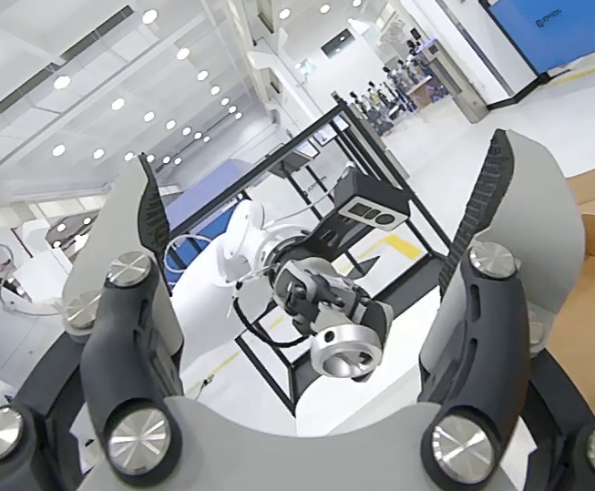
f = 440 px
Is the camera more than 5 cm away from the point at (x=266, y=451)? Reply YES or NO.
YES
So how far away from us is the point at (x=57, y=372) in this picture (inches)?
About 3.4 in
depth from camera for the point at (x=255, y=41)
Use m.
About 5.331 m
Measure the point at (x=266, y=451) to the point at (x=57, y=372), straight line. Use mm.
About 44 mm
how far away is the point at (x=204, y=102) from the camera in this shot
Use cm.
About 596.8 cm
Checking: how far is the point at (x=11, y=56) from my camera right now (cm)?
About 392.9 cm
